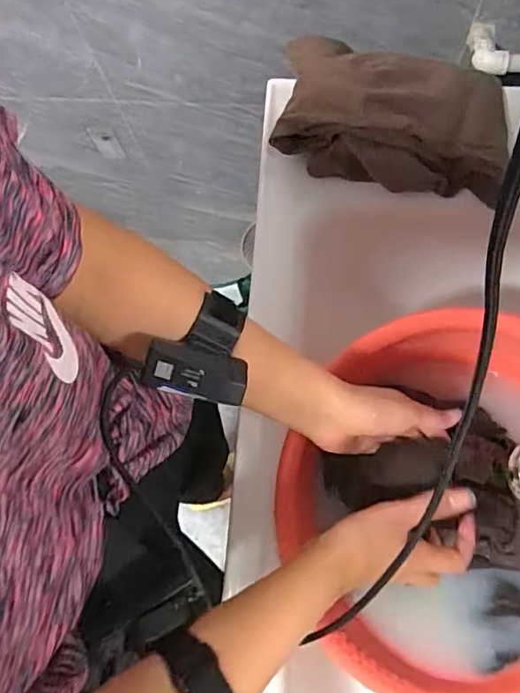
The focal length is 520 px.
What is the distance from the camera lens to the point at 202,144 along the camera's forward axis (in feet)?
3.654

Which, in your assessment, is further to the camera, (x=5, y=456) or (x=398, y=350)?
(x=398, y=350)

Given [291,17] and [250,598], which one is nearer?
[250,598]

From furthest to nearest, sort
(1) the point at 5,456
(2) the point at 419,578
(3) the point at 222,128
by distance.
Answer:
(3) the point at 222,128
(2) the point at 419,578
(1) the point at 5,456

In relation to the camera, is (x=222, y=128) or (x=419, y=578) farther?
(x=222, y=128)

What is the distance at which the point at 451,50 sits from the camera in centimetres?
77.5

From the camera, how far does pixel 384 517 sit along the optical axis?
1.352 feet

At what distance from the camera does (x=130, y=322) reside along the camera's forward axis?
1.256ft

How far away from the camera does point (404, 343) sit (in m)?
0.534

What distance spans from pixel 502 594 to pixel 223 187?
1050 millimetres

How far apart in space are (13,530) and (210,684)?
14.9 centimetres

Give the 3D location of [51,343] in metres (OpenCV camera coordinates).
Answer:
(-0.115, -0.006, 0.307)

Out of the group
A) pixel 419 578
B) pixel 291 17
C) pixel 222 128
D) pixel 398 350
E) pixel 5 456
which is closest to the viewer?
pixel 5 456

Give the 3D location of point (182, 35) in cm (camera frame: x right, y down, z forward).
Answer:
(-12.5, -52.1, 80.8)

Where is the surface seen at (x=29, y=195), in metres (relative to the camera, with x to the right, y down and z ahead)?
(-0.128, -0.088, 0.296)

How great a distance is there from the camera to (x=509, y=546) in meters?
0.528

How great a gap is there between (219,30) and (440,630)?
34.08 inches

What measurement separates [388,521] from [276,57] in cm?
76.6

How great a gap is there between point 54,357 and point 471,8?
2.588 ft

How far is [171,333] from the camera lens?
0.389 metres

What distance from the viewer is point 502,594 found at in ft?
1.796

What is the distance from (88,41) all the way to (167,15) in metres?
0.162

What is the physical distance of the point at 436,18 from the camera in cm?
72.7
